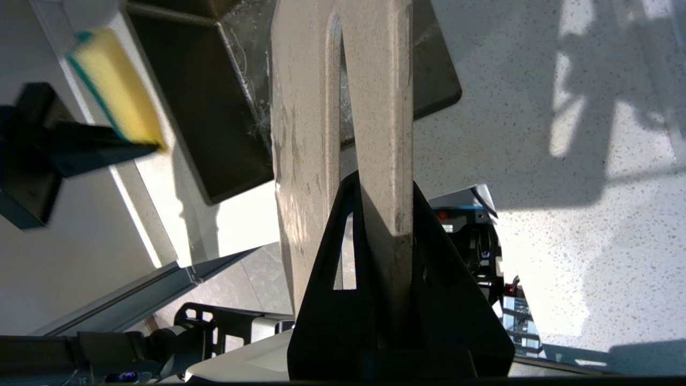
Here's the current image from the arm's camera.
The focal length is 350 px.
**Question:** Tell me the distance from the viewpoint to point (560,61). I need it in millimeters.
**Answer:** Close to 355 millimeters.

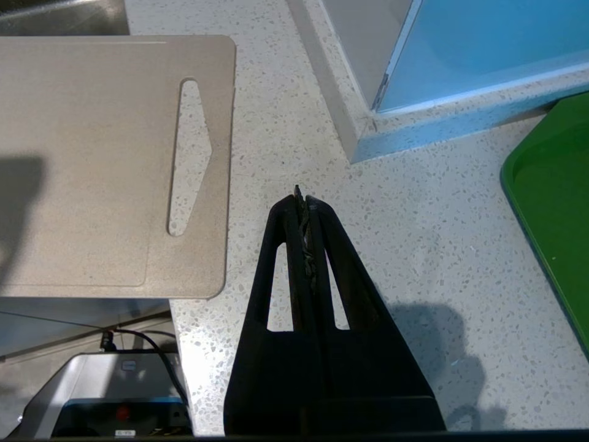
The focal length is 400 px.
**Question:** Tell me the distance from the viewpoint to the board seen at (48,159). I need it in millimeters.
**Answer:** Close to 331 millimeters.

